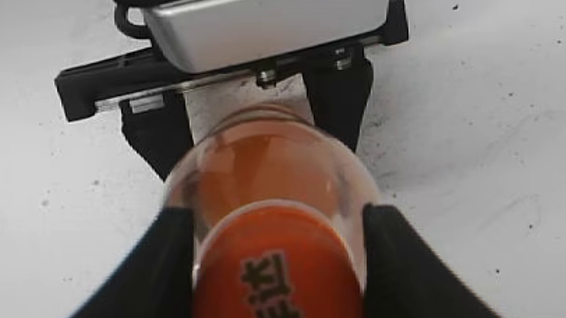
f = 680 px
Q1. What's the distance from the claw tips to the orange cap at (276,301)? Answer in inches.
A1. around 0.8 inches

